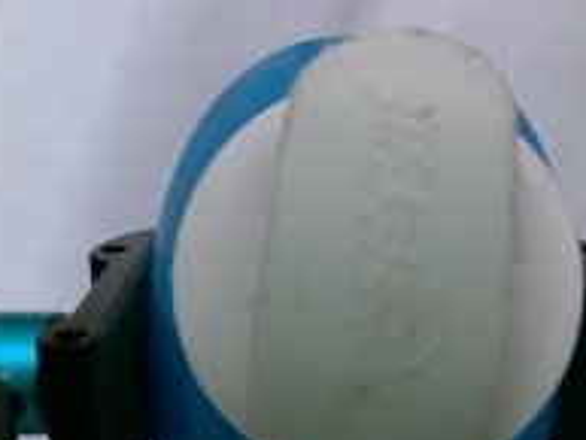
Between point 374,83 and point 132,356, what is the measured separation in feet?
0.15

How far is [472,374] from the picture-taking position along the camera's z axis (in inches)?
2.54

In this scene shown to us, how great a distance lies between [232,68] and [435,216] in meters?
0.36

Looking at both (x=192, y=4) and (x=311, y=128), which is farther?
(x=192, y=4)

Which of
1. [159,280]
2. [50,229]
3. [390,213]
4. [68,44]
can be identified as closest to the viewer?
[390,213]

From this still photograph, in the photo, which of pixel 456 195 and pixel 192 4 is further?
pixel 192 4

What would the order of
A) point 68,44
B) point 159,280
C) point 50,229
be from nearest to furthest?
point 159,280
point 50,229
point 68,44

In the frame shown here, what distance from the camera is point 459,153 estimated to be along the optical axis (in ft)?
0.21

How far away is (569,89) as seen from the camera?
401 mm

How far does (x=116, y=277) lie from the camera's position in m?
0.09

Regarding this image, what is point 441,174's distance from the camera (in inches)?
2.52

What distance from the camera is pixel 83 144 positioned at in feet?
1.33

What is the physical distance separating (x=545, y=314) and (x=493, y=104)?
0.080 ft

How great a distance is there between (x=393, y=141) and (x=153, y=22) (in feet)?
1.27

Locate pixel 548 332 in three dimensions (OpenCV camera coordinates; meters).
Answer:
(0.029, 0.013, 0.073)

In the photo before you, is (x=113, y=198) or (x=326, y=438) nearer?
(x=326, y=438)

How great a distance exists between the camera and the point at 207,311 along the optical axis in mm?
72

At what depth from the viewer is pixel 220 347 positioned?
71 mm

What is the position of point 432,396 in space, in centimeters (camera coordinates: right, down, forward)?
(1.4, 1.8, 6.5)

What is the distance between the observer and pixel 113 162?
401mm

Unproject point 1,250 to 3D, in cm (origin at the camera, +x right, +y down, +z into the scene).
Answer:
(-17.5, 1.8, 39.2)
